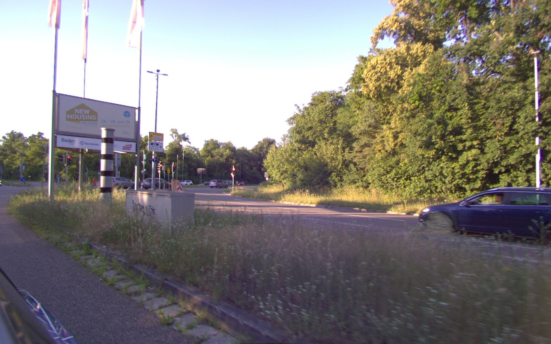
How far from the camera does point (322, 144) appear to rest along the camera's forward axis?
3159 cm

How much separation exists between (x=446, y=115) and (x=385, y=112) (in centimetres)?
1594

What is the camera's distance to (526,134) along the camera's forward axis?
16.1m

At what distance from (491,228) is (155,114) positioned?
34.9 meters

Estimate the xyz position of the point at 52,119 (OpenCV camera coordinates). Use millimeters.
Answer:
(-8507, -1962, 11144)

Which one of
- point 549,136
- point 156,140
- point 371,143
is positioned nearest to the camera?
point 549,136

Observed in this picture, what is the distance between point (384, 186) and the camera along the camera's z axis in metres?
23.8

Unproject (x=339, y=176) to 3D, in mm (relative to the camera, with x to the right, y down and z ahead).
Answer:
(6883, 537, 28638)

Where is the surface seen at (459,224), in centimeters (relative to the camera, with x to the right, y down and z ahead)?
(562, 156, 856)

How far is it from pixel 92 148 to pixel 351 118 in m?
32.0

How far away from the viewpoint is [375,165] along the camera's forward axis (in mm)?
23696

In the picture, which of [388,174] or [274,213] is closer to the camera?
[274,213]

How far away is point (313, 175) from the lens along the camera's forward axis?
29.3 metres

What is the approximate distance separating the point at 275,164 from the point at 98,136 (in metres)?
24.4

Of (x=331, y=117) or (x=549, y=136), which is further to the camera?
(x=331, y=117)

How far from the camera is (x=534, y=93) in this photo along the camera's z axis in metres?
17.0

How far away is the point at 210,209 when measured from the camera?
7.45 m

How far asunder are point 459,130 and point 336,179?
11250 mm

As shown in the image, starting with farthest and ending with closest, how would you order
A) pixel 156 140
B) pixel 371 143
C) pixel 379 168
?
pixel 156 140, pixel 371 143, pixel 379 168

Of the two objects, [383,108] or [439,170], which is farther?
[383,108]

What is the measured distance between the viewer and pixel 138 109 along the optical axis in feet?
44.3

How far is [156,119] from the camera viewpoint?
1388 inches

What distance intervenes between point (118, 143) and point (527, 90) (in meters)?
22.6
